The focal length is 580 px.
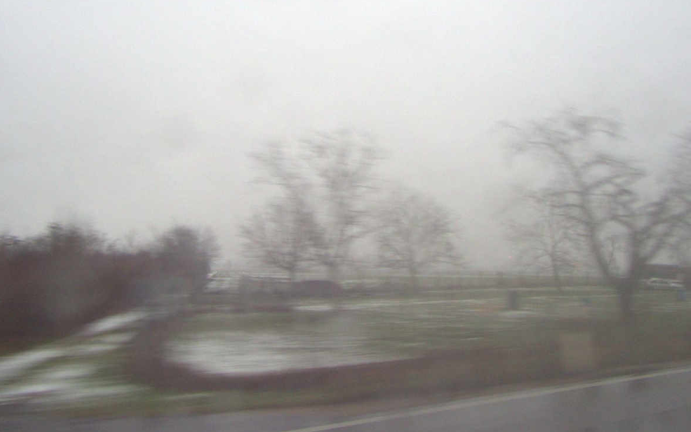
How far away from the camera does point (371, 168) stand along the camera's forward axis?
2877cm

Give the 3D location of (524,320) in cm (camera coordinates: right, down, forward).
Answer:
(752, 429, 2537)

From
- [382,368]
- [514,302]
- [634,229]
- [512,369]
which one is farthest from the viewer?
[514,302]

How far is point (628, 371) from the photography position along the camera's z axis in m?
9.01

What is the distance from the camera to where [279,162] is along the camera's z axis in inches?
1124

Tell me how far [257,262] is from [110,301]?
782 centimetres

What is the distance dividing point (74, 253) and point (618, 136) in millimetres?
22954

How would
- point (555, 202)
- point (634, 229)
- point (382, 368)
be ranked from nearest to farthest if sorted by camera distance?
point (382, 368)
point (634, 229)
point (555, 202)

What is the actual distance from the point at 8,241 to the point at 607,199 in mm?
23519

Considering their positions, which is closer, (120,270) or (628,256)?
(628,256)

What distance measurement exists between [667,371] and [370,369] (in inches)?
191

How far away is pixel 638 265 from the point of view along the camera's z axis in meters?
26.5

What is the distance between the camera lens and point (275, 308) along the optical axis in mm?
29164

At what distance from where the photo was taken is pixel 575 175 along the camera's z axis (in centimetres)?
2808

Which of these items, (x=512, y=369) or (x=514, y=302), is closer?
(x=512, y=369)

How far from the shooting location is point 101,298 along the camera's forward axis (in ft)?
86.2

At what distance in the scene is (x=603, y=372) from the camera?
361 inches

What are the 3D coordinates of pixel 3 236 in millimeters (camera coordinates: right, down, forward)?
(-9763, 553, 15568)

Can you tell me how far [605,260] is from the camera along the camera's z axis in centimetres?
2711

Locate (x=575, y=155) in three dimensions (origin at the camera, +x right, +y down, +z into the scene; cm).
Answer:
(1016, -253, 2750)

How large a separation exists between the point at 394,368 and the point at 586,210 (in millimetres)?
19184

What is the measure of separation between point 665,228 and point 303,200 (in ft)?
52.4

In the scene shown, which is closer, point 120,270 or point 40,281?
point 40,281
